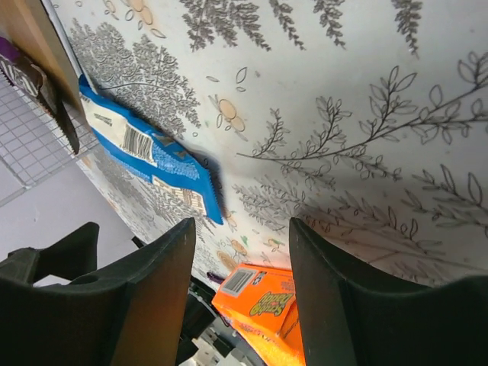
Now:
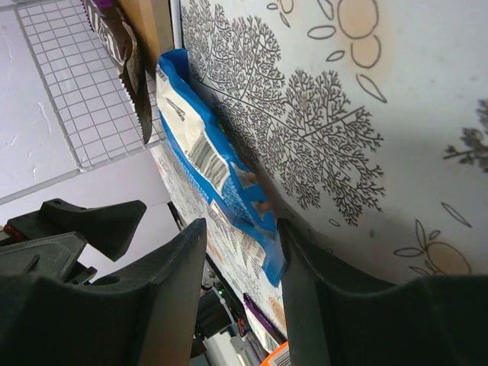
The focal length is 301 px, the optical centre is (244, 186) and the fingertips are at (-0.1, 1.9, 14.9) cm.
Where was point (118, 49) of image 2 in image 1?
[33, 84]
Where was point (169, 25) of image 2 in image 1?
[64, 53]
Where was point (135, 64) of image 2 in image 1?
[49, 91]
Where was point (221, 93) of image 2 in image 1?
[113, 88]
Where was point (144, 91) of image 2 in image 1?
[64, 113]
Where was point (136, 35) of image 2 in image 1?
[44, 71]
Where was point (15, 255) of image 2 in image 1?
out of view
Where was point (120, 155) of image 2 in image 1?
[58, 169]
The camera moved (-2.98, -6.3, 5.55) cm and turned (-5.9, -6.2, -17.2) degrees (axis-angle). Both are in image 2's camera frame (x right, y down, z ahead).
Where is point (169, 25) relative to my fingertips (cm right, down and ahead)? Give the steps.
In image 1: (64, 53)
Lens distortion: small
Without the rotation = (64, 53) rotated by (5.9, 6.2, 17.2) degrees = (147, -22)
Shift in y = -22 − 25 = -47 px
Pixels from centre = -22 − 186 = -208 px
Depth = (focal length × move down − pixels from centre × move ahead) / shift = (301 × (-6.3) − (-208) × 5.55) / (-47) = (-1896.3 − (-1154.4)) / (-47) = -741.9 / (-47) = 15.8 cm
Right of the camera = (x − centre x) × depth / focal length = (169 − 244) × 15.8 / 301 = -3.9 cm
Down from the camera = (y − centre y) × depth / focal length = (25 − 186) × 15.8 / 301 = -8.5 cm
From the fingertips = (right, down, depth) − fingertips = (-3.9, -8.5, 15.8) − (-0.1, 1.9, 14.9) = (-3.8, -10.4, 0.9) cm
Between the fingers? no
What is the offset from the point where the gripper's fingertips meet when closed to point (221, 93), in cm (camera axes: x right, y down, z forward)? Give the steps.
In image 1: (113, 88)
Lens distortion: small
Without the rotation = (113, 88) rotated by (5.9, 6.2, 17.2) degrees = (184, 26)
Shift in y = 26 − 93 = -67 px
Pixels from centre = 26 − 186 = -160 px
Depth = (focal length × move down − pixels from centre × move ahead) / shift = (301 × (-6.3) − (-160) × 5.55) / (-67) = (-1896.3 − (-888)) / (-67) = -1008.3 / (-67) = 15.0 cm
Right of the camera = (x − centre x) × depth / focal length = (221 − 244) × 15.0 / 301 = -1.1 cm
Down from the camera = (y − centre y) × depth / focal length = (93 − 186) × 15.0 / 301 = -4.6 cm
From the fingertips = (right, down, depth) − fingertips = (-1.1, -4.6, 15.0) − (-0.1, 1.9, 14.9) = (-1.0, -6.5, 0.1) cm
Between the fingers? no
